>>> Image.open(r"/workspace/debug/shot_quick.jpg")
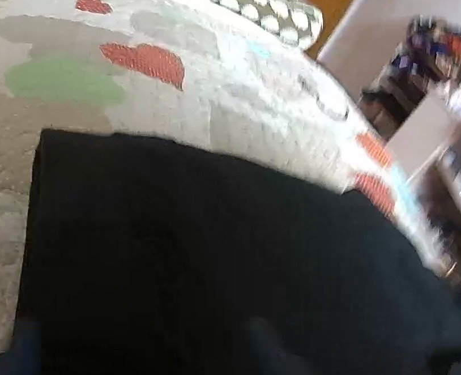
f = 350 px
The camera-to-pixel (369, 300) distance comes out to 22.1 centimetres.
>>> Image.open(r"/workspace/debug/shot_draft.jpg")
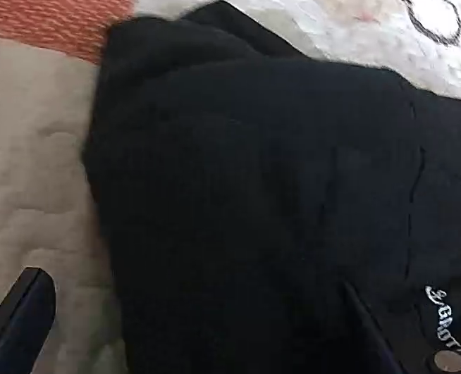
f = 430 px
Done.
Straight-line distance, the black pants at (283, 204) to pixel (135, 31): 8.9 centimetres.
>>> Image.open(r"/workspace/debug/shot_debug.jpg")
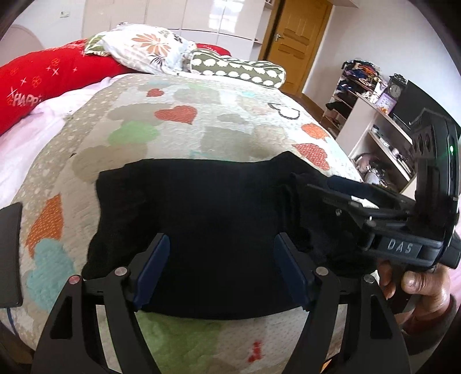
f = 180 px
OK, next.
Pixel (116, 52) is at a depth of 40.8 centimetres.
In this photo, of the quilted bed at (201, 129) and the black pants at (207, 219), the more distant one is the quilted bed.
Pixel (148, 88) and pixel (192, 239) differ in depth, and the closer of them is pixel (192, 239).
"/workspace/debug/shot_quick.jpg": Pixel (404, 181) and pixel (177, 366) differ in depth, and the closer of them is pixel (177, 366).
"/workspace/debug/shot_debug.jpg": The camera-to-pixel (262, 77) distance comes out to 61.1 centimetres.
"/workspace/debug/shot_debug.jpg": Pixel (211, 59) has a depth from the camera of 54.8 centimetres.
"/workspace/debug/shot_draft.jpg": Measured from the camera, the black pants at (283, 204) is 11.6 centimetres away.
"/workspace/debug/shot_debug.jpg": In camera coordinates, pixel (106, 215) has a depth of 13.8 centimetres.
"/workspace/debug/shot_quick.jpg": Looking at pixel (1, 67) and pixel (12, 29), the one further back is pixel (12, 29).
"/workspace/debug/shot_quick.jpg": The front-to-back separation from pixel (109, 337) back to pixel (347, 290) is 9.9 centimetres.
